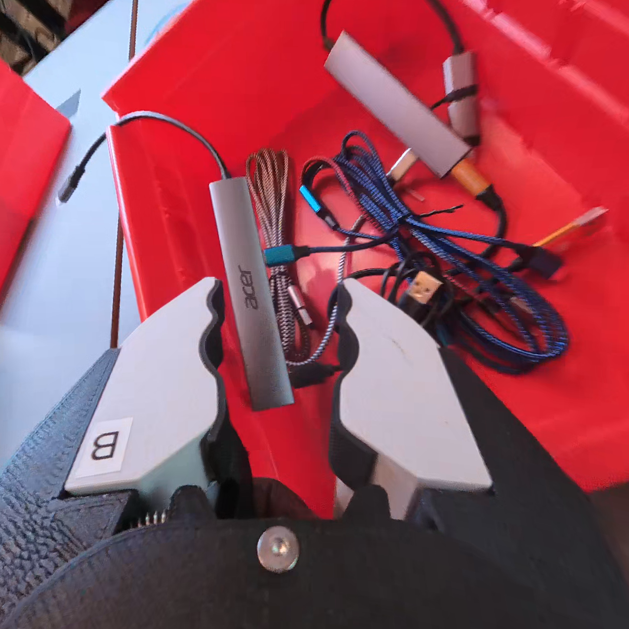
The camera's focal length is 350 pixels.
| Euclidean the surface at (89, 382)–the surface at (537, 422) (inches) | 7.3 |
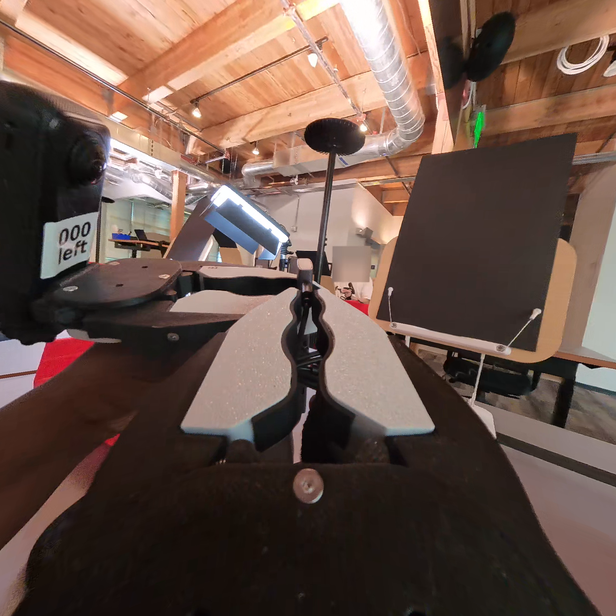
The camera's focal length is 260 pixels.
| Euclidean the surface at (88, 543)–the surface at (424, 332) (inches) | 22.0 |
